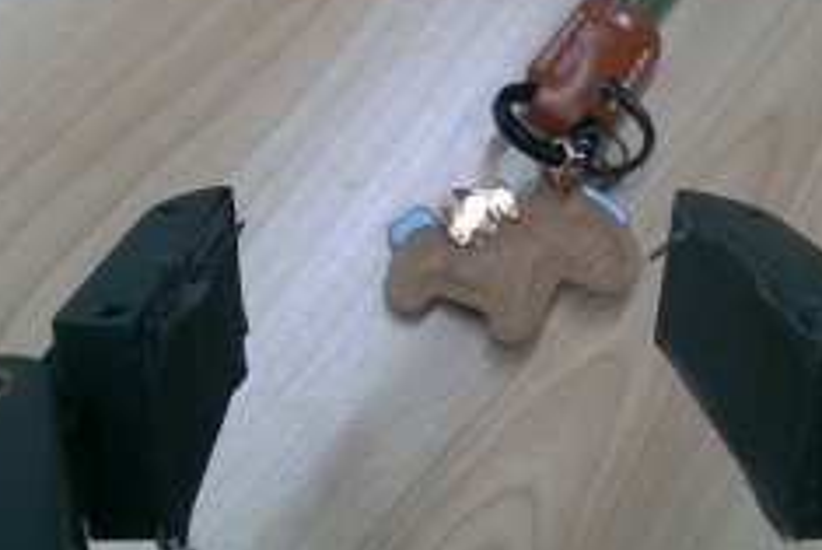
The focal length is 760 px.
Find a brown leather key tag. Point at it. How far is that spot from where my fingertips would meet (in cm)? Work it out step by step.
Where the fingertips would meet: at (439, 223), depth ≈ 10.8 cm
Brown leather key tag: at (543, 236), depth ≈ 17.8 cm
Ahead = object depth - fingertip depth = 17.8 - 10.8 = 7.0 cm
Right of the fingertips ≈ 2.7 cm
Down from the fingertips ≈ 0.0 cm
Distance = √(ahead² + right² + down²) = √(7.0² + 2.7² + 0.0²) = 7.5 cm
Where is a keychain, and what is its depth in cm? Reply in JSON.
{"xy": [484, 253], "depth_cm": 17.8}
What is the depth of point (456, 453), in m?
0.166
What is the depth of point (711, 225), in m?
0.098
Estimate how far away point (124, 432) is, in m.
0.077
